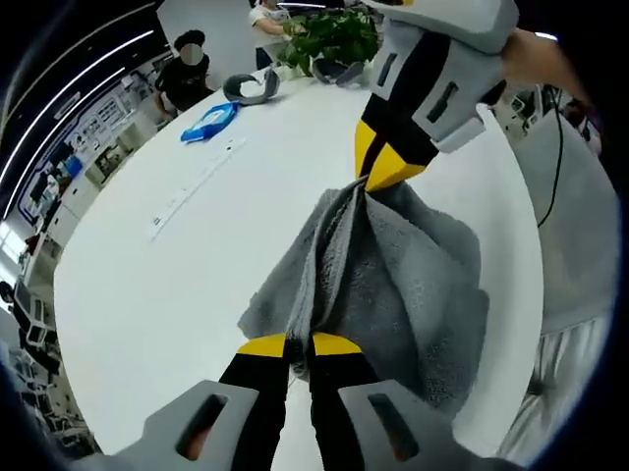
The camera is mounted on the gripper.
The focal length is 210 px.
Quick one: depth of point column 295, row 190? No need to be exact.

About 11 inches.

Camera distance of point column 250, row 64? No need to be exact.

About 79 inches.

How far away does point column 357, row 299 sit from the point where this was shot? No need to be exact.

Its depth is about 5 inches.

